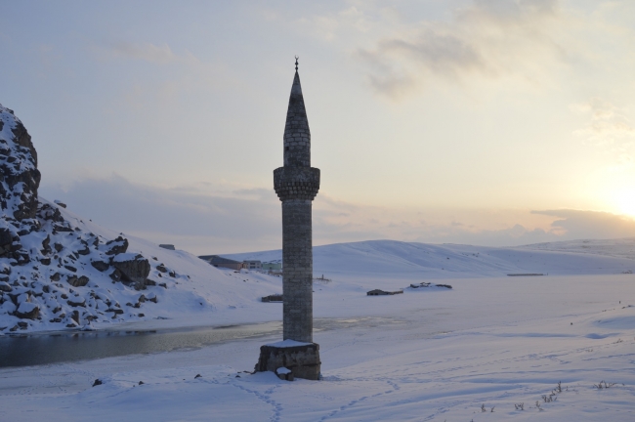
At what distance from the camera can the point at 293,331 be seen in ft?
60.0

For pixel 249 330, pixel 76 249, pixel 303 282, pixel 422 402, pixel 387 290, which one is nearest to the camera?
pixel 422 402

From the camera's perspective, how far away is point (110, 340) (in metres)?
30.0

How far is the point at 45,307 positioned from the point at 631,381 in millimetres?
34869

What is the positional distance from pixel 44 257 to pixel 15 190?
19.7 feet

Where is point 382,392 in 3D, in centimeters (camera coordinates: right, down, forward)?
(165, 462, 1375)

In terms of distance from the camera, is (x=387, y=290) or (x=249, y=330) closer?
(x=249, y=330)

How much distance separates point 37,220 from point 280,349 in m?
32.5

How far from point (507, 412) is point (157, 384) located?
997 centimetres

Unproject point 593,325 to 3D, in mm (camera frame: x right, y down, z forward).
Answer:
(13028, 5419, 25484)

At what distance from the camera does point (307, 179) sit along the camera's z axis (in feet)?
61.4

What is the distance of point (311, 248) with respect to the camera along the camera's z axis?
19.3m

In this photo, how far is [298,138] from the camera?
19.2 m

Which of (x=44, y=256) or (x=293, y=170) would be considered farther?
(x=44, y=256)

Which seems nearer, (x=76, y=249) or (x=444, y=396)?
(x=444, y=396)

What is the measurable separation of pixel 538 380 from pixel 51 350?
2301cm

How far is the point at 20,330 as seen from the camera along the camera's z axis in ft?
108

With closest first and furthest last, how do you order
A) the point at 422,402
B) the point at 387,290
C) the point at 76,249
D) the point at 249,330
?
the point at 422,402 < the point at 249,330 < the point at 76,249 < the point at 387,290

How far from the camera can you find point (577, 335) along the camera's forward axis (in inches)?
911

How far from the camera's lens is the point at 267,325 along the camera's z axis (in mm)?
36438

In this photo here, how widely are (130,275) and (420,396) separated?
35618 millimetres

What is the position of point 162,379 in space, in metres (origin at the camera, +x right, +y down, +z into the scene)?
(-5.01, 5.45, 17.47)

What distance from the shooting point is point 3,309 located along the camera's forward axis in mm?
34062
